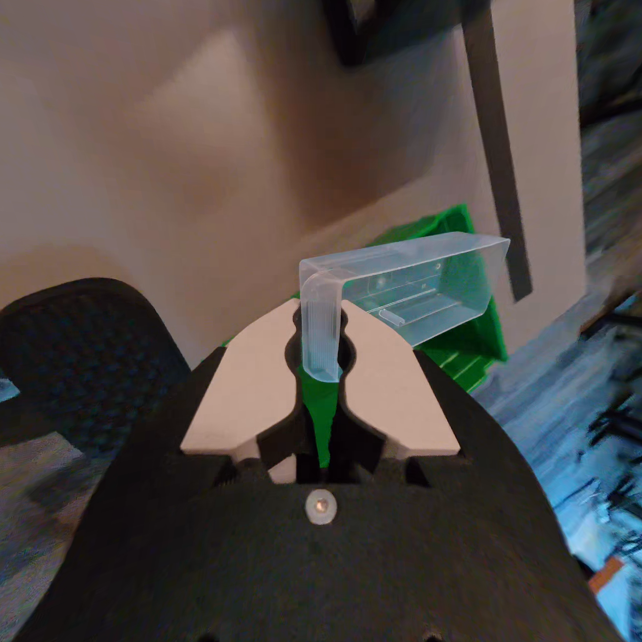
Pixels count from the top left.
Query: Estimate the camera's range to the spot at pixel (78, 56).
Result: about 21.1 cm
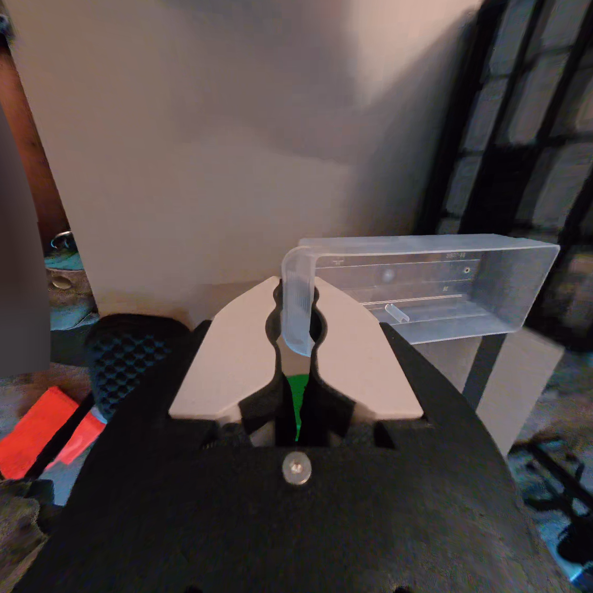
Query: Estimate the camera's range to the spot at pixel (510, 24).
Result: about 20.6 cm
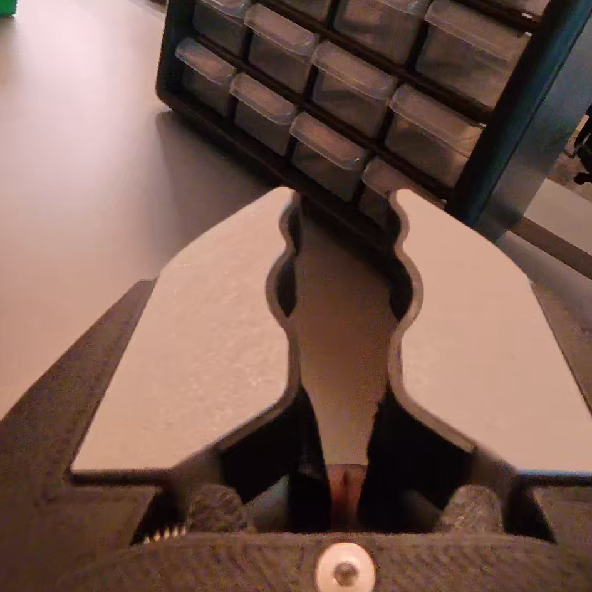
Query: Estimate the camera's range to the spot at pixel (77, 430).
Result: about 7.4 cm
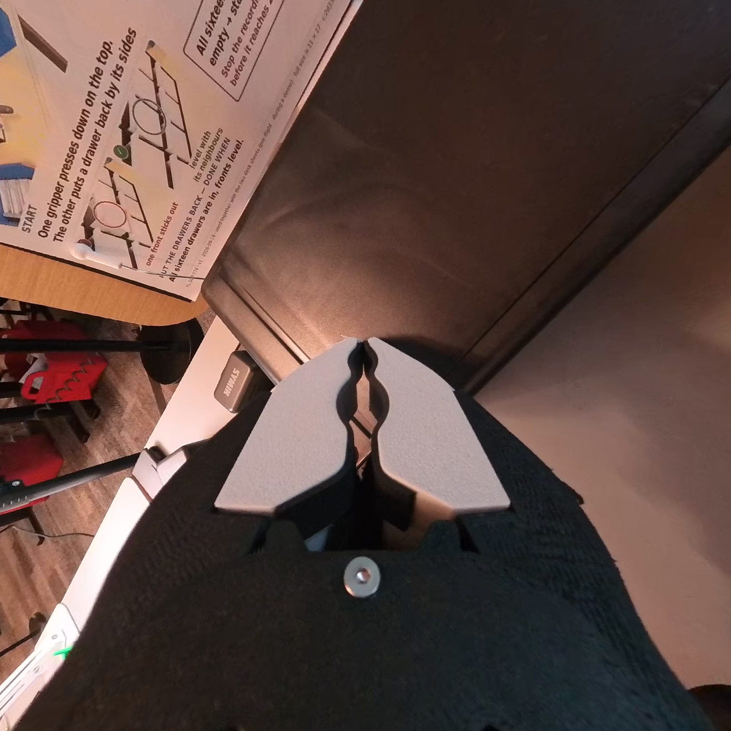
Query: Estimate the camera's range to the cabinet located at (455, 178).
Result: about 12.8 cm
